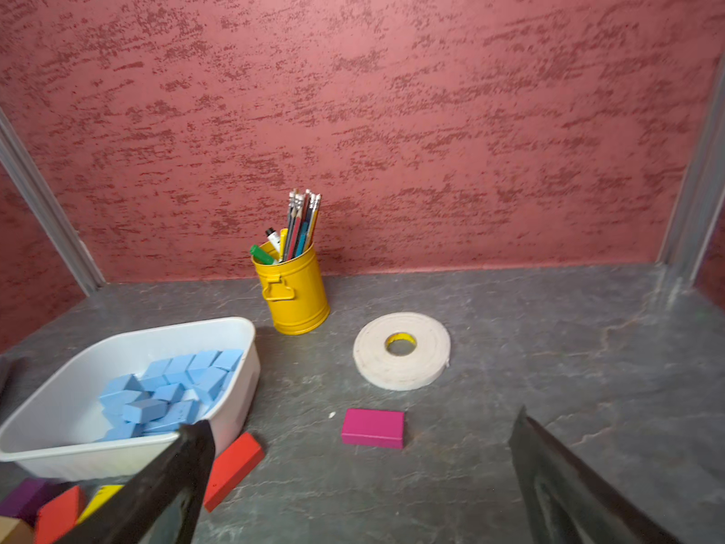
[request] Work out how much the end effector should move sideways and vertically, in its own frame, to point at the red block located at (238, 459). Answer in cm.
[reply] Go 11.7 centimeters to the left and 19.9 centimeters down.
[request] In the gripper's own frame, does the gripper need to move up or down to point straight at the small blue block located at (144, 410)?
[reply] Shift down.
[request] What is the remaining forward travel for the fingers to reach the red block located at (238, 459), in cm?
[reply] 12.2 centimeters more.
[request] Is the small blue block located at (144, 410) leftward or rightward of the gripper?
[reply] Hmm, left.
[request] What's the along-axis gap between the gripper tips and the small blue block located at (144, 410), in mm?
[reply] Around 169 millimeters to go.
